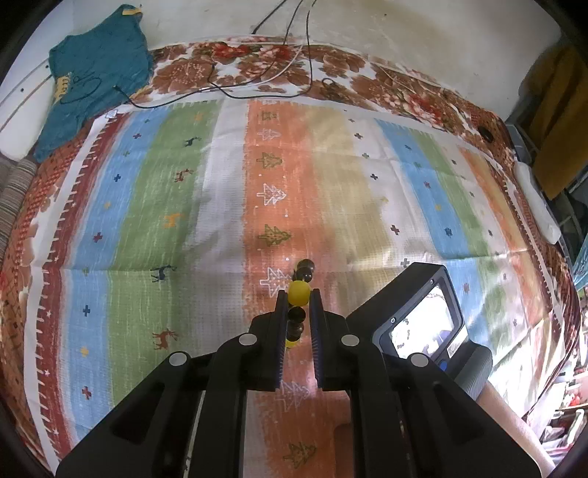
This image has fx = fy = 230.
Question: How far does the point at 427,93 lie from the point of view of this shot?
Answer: 61.7 centimetres

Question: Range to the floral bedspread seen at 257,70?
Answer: 48.9 centimetres

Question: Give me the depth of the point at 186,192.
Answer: 29.8 centimetres

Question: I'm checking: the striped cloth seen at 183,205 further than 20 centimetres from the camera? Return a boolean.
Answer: true

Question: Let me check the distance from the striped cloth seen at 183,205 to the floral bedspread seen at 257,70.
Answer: 47.6 centimetres

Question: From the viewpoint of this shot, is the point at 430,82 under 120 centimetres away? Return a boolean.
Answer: true

